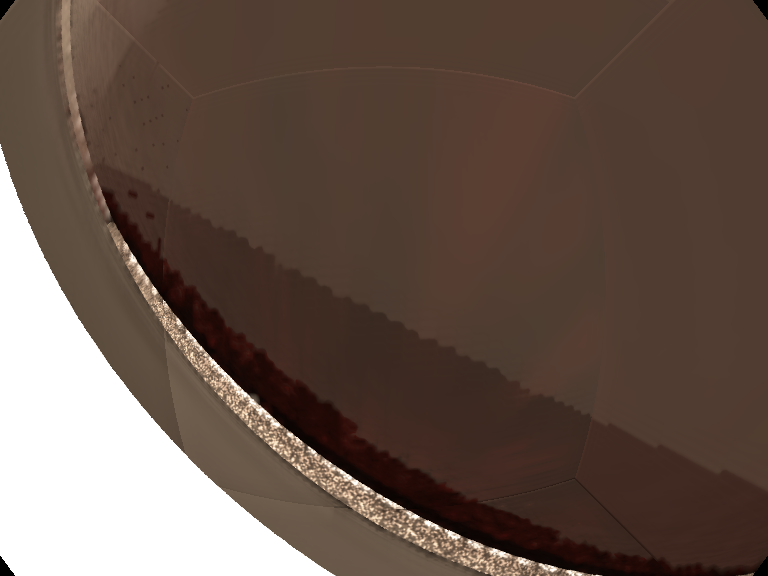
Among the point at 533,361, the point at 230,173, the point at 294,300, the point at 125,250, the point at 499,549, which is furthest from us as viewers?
the point at 125,250

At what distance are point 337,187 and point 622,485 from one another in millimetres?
237

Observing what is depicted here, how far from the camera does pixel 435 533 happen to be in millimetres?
559

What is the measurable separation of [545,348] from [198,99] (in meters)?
0.21

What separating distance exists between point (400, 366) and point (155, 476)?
1029mm

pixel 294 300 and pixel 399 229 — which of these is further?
pixel 294 300

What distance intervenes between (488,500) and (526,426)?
19.1 centimetres

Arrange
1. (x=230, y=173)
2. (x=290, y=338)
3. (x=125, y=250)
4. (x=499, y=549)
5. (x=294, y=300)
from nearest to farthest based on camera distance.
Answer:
1. (x=230, y=173)
2. (x=294, y=300)
3. (x=290, y=338)
4. (x=499, y=549)
5. (x=125, y=250)

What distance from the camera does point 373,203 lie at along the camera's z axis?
9.6 centimetres

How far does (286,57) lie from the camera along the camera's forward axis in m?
0.07

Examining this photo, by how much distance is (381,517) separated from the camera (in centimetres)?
59.5

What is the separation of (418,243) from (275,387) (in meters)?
0.40

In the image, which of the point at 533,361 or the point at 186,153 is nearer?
the point at 533,361

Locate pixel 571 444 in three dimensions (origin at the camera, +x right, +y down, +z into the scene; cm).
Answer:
(9.8, 8.2, 10.9)

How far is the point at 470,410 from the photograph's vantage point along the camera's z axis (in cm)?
13.9

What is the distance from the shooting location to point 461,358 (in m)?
0.12

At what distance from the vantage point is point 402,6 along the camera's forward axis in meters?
0.05

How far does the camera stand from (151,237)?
1.419 ft

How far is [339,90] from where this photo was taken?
0.07m

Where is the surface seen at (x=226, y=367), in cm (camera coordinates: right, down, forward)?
(-47.8, 24.1, 74.2)

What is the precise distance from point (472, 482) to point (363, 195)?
258mm

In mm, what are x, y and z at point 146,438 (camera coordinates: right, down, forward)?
(-834, 528, 638)

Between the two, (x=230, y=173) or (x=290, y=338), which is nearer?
(x=230, y=173)
